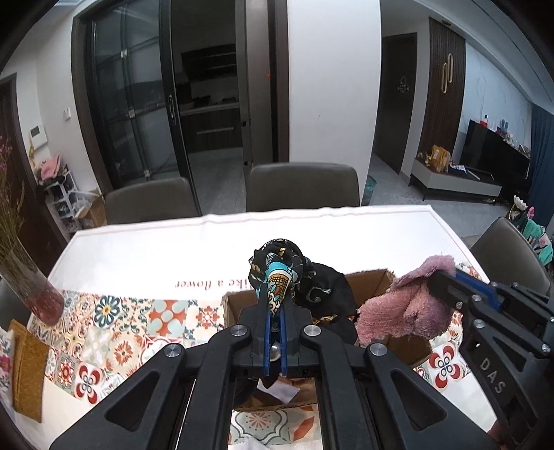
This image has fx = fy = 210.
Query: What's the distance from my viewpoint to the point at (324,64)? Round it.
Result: Approximately 93cm.
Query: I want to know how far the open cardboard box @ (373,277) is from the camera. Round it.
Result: Approximately 28cm.
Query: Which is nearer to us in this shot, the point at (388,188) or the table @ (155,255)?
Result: The table @ (155,255).
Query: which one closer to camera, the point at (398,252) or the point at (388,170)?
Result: The point at (398,252).
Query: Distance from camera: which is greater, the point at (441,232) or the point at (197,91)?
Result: The point at (197,91).
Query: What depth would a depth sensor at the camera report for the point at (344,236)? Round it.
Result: Approximately 56cm.
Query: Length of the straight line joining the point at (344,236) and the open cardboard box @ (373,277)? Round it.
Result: Approximately 29cm.
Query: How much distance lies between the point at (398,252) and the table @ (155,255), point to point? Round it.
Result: Approximately 67cm.
